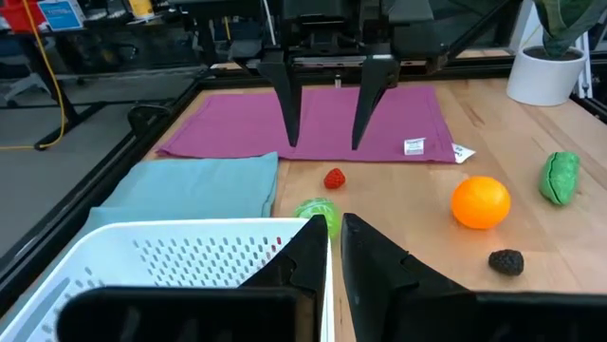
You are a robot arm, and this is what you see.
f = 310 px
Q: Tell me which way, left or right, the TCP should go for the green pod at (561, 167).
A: right
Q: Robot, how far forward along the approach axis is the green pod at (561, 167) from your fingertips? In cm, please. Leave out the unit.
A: 23.4
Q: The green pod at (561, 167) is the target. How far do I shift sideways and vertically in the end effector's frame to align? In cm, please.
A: 28.2 right and 5.7 down
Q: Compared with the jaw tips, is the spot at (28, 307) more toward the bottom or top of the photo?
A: bottom
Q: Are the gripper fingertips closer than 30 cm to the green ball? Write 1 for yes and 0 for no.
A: 1
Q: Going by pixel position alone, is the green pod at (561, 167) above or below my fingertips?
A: above
